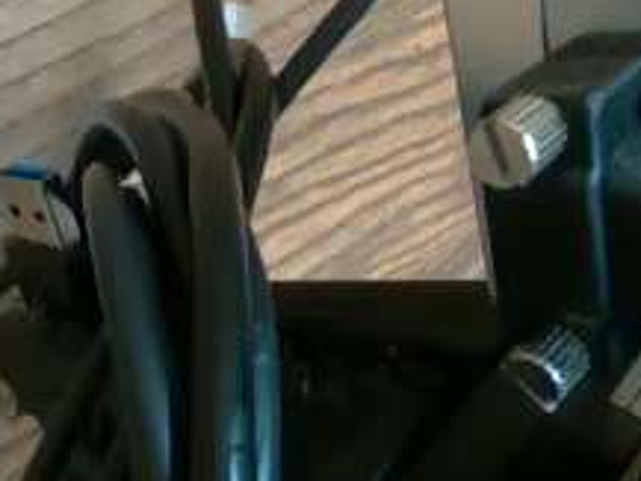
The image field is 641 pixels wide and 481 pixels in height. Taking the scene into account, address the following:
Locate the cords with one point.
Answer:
[172, 388]

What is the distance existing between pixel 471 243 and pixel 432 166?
0.03m

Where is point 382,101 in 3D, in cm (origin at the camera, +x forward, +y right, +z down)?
(31.2, 1.9, -4.4)

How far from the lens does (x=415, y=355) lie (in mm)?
129

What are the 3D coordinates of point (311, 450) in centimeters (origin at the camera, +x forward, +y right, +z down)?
(11.6, -0.1, 2.5)

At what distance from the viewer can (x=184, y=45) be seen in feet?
0.86

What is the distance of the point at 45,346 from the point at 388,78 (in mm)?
177

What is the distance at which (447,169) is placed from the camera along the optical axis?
328 millimetres

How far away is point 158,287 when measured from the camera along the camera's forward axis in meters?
0.10

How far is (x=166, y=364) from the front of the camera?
0.09m

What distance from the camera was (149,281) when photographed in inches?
3.78

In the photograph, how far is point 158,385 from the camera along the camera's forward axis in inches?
3.55

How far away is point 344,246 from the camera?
11.48 inches
